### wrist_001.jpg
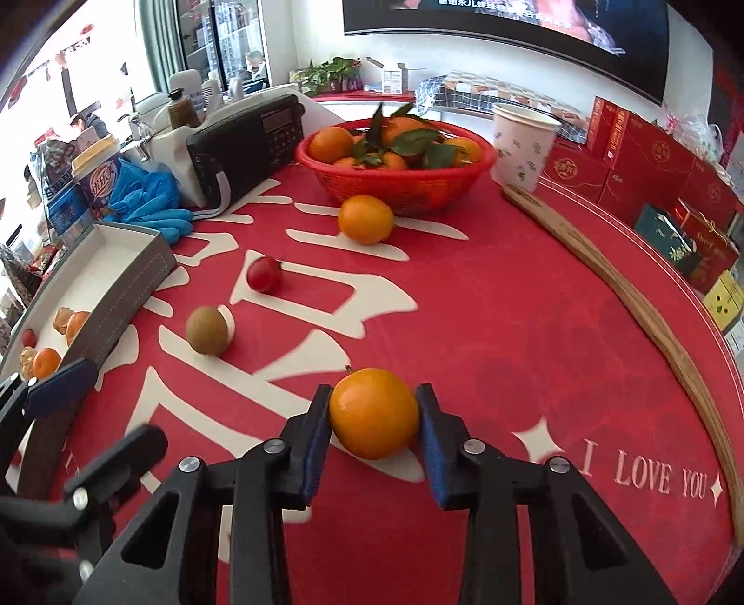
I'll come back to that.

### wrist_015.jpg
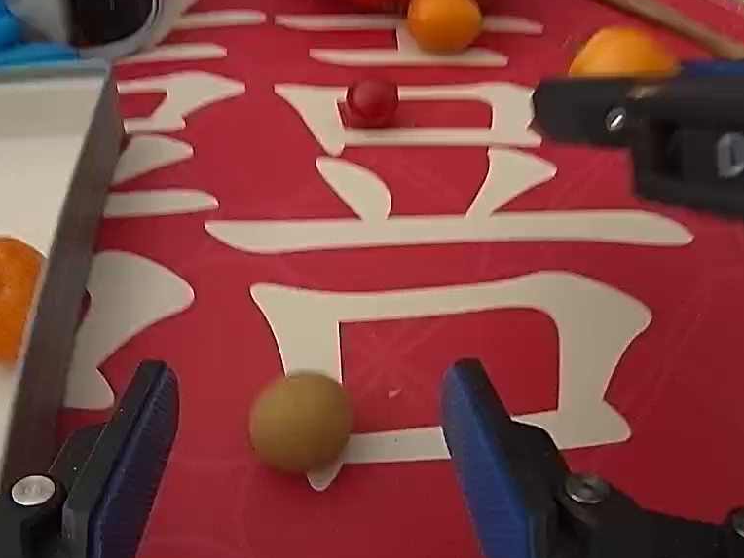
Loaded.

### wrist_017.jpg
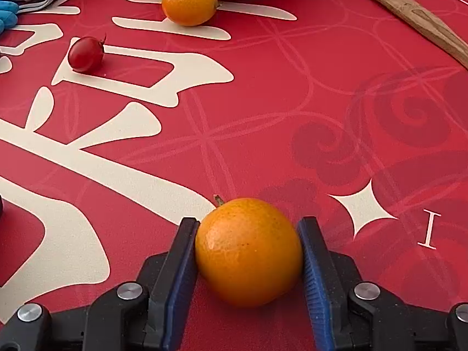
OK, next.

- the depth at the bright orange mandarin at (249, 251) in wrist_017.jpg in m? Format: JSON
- {"value_m": 0.093}
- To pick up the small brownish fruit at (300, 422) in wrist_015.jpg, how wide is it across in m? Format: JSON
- {"value_m": 0.026}
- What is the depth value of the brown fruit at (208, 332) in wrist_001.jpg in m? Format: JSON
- {"value_m": 0.133}
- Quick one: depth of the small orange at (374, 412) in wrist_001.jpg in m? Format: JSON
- {"value_m": 0.091}
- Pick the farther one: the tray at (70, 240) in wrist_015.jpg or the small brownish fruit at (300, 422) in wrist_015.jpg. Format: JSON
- {"value": "tray"}
